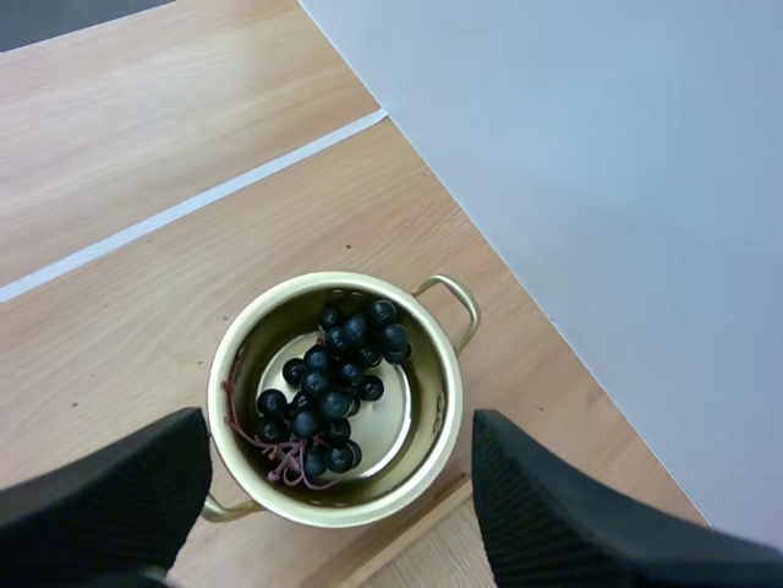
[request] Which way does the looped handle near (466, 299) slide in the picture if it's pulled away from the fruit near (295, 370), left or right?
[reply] Right
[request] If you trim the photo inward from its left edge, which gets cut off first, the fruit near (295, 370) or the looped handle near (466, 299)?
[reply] The fruit
